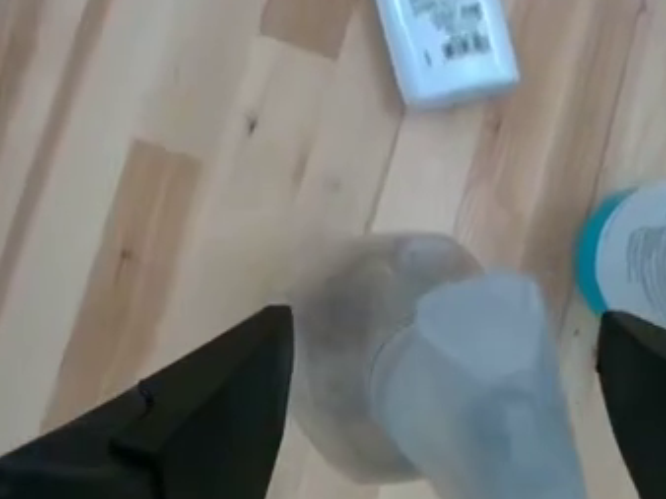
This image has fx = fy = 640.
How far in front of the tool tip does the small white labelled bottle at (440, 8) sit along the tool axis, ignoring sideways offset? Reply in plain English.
Looking down the gripper's axis, the fingertips are behind the small white labelled bottle at (440, 8) by 25.2 cm.
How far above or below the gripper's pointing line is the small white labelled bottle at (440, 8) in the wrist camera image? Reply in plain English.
According to the wrist camera, the small white labelled bottle at (440, 8) sits relative to the claw's center line at 4.5 cm up.
